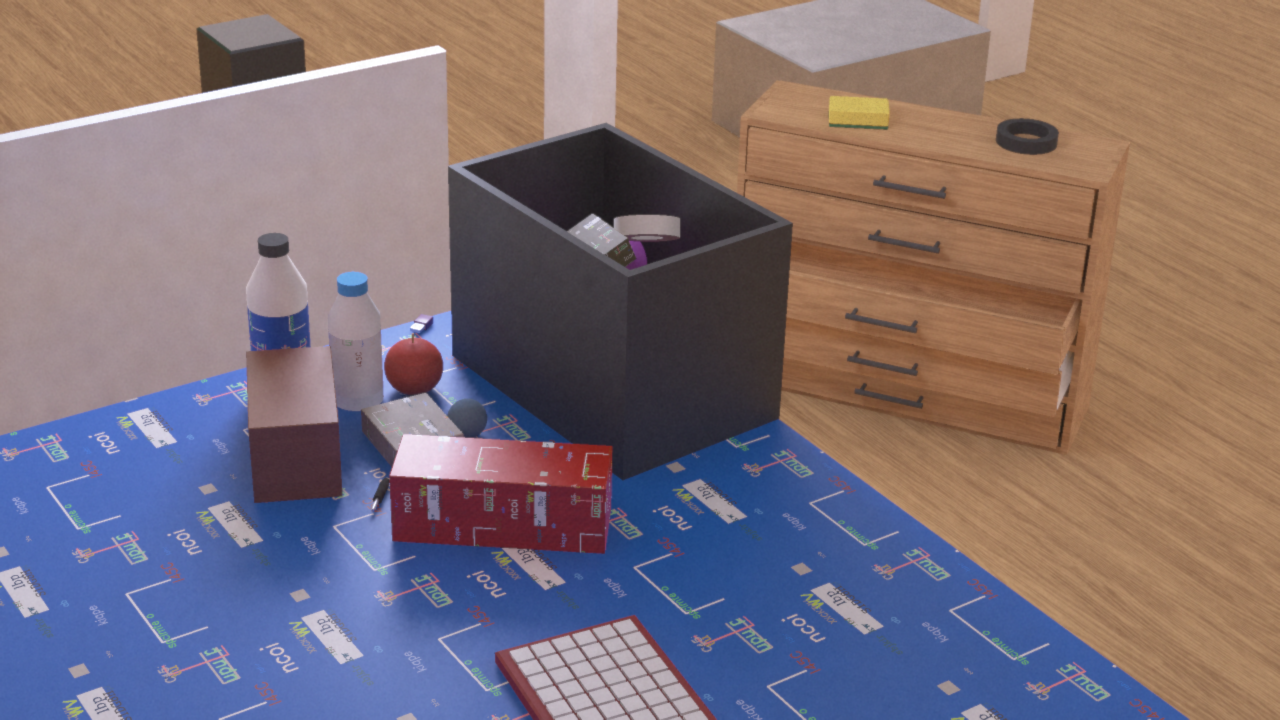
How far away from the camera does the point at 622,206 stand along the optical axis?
7.111ft

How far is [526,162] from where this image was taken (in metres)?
2.10

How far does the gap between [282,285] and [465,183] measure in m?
0.21

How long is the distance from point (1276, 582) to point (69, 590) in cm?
227.4

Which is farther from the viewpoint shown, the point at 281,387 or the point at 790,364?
the point at 790,364

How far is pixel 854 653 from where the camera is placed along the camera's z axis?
68.20 inches

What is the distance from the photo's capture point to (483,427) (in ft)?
6.58

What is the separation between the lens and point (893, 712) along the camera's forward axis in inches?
65.56

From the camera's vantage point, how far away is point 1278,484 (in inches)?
145.16

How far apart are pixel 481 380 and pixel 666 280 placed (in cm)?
31.7

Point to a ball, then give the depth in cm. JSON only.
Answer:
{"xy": [468, 417], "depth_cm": 199.4}

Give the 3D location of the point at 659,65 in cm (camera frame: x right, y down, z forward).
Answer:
(5.2, -78.5, 542.2)

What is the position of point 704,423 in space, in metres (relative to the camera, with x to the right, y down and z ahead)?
(0.063, 0.062, 1.999)

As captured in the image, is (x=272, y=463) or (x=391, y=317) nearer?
(x=272, y=463)

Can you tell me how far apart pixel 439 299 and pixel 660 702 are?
1115mm

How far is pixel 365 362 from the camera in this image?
6.679 ft

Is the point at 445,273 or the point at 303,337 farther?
the point at 445,273

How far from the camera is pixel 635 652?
5.572 feet
